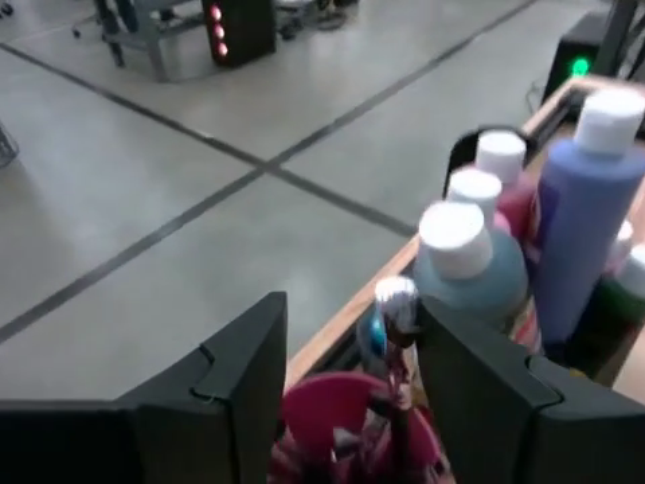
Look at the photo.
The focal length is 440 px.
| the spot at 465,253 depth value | 0.18 m |
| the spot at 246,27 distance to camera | 3.21 m |
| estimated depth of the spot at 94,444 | 0.03 m |
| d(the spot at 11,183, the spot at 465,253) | 2.65 m |
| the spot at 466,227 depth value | 0.18 m |
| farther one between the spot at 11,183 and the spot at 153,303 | The spot at 11,183 |
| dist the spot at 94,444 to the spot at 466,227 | 0.17 m |
